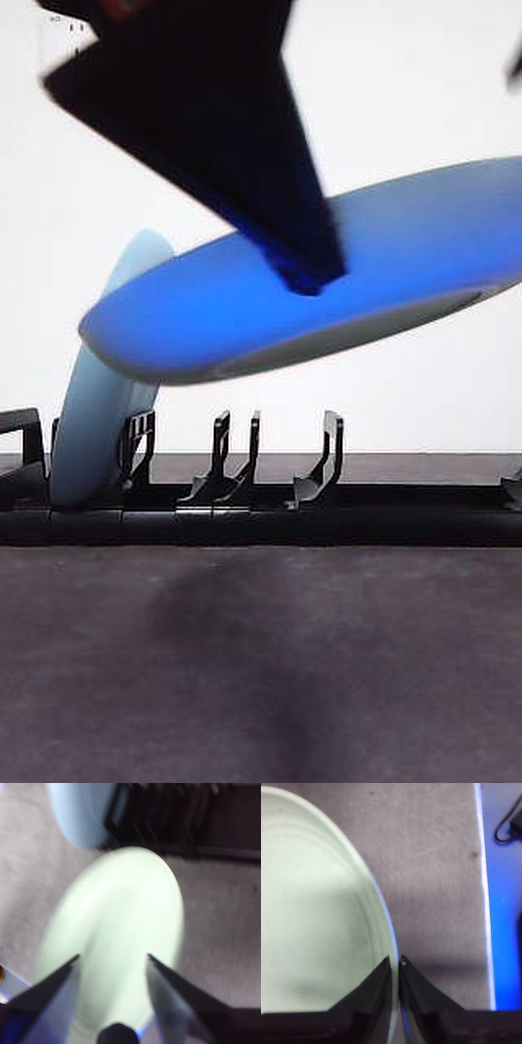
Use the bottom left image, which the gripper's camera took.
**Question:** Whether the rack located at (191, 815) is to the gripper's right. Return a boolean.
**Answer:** True

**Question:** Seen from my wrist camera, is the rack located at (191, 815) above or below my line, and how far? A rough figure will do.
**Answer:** Up: 7 centimeters.

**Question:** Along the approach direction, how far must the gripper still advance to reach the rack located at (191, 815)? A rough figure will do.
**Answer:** 20 centimeters.

